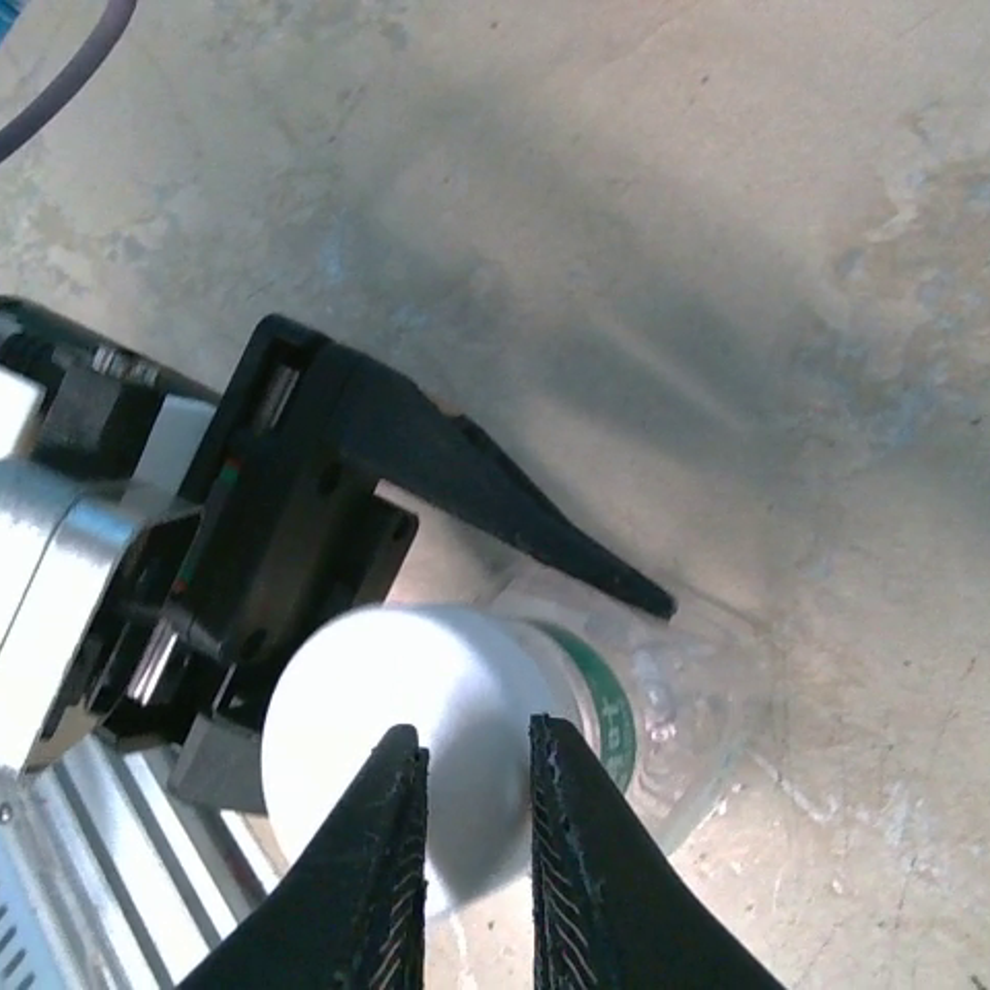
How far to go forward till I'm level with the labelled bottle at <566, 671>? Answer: 24 mm.
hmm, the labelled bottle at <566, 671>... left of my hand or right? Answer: Right.
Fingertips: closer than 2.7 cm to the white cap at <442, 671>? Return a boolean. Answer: True
